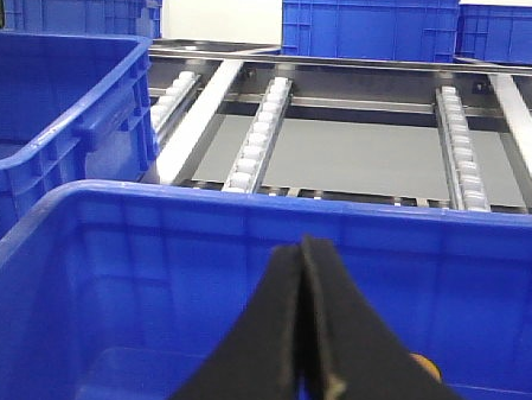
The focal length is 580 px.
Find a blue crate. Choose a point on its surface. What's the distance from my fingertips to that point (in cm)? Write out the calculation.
Where the fingertips would meet: at (302, 286), depth ≈ 11.7 cm
Blue crate: at (331, 25), depth ≈ 130.8 cm
Forward = object depth - fingertip depth = 130.8 - 11.7 = 119.1 cm
Right of the fingertips ≈ 7.1 cm
Down from the fingertips ≈ -26.5 cm
Distance = √(forward² + right² + down²) = √(119.1² + 7.1² + (-26.5)²) = 122.2 cm
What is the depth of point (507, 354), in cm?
43.0
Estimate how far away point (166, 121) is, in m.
0.878
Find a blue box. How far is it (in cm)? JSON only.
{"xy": [43, 112], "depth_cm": 76.7}
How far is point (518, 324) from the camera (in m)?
0.416
